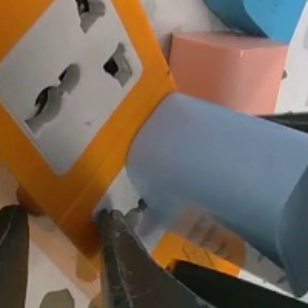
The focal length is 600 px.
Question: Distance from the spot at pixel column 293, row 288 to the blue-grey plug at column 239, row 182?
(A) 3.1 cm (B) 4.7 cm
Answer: (A)

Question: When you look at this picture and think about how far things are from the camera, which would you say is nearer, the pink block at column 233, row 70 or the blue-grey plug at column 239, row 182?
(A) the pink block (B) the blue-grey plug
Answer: (B)

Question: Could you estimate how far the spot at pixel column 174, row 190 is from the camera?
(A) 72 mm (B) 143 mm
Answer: (B)

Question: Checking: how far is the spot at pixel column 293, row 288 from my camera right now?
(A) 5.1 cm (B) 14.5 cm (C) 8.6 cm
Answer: (B)

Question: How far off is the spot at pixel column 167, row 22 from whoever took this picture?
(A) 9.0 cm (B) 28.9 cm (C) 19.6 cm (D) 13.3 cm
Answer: (C)

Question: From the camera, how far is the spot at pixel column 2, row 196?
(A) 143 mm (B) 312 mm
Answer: (A)

